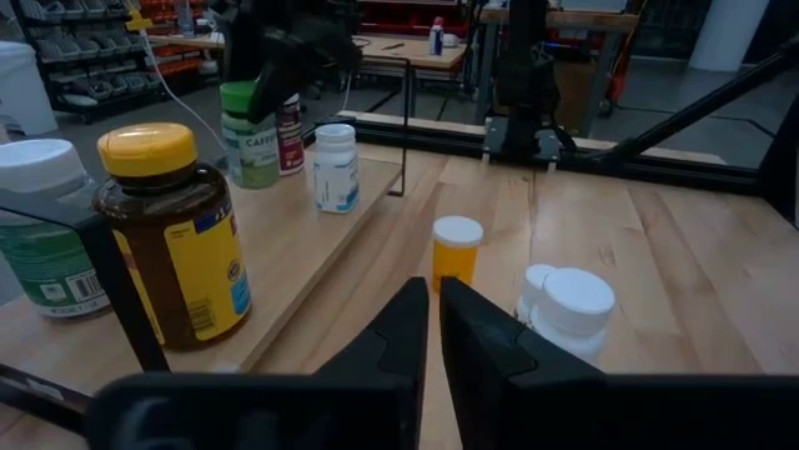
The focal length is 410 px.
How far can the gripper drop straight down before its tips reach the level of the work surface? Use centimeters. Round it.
~19 centimetres
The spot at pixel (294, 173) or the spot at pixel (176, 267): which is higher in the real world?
the spot at pixel (176, 267)
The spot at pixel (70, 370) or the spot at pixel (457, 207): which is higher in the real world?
the spot at pixel (70, 370)
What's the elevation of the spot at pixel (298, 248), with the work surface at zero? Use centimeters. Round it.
~5 centimetres
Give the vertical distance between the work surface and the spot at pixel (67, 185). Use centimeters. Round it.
~14 centimetres
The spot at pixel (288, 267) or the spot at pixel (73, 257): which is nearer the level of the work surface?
the spot at pixel (288, 267)
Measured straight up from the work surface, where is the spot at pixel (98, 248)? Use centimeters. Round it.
~17 centimetres
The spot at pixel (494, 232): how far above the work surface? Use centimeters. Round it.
~0 centimetres
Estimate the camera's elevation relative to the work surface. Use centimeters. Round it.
~26 centimetres
